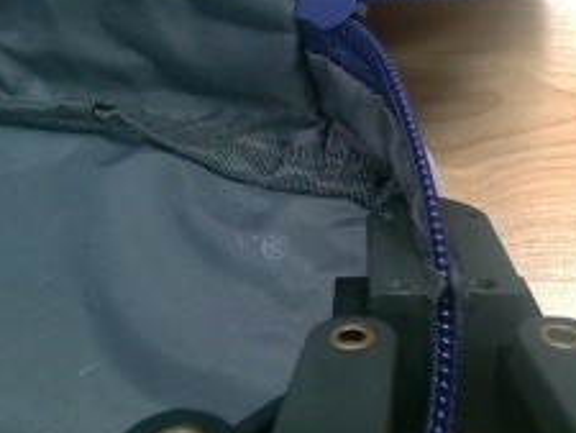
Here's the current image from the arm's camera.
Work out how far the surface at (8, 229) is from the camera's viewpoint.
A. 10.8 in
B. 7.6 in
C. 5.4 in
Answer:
C. 5.4 in
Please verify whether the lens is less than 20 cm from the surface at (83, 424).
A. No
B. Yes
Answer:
B. Yes
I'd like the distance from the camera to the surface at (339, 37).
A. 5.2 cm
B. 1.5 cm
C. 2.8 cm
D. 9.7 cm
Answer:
D. 9.7 cm
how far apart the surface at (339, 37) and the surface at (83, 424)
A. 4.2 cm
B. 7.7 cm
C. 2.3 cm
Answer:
B. 7.7 cm
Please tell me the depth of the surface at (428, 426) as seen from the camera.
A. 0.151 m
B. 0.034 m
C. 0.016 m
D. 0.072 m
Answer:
D. 0.072 m
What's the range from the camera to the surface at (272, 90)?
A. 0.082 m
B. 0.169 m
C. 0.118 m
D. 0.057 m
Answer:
C. 0.118 m
